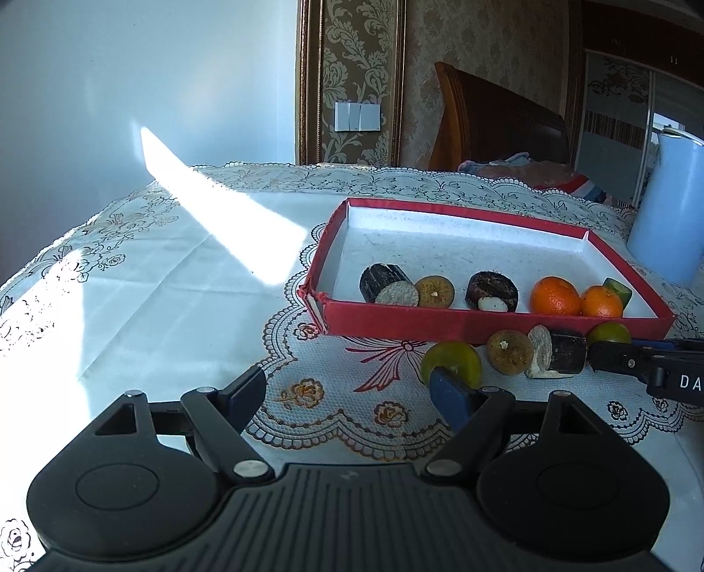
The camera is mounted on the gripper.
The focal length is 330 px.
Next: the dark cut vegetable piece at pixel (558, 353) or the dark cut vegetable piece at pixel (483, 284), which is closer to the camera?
The dark cut vegetable piece at pixel (558, 353)
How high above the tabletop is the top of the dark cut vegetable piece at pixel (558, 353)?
About 3.1 centimetres
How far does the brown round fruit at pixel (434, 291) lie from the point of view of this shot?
About 21.8 centimetres
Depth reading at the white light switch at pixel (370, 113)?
About 90.4 centimetres
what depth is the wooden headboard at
About 117.4 centimetres
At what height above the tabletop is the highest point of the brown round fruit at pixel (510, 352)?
About 2.3 centimetres
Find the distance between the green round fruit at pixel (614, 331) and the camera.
About 16.7 centimetres
